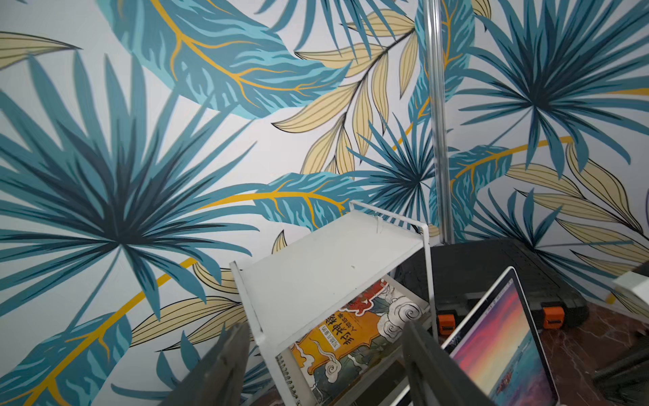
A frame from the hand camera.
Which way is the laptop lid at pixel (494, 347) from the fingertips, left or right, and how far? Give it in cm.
21.1 cm to the right.
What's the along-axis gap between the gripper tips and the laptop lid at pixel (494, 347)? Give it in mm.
111 mm.
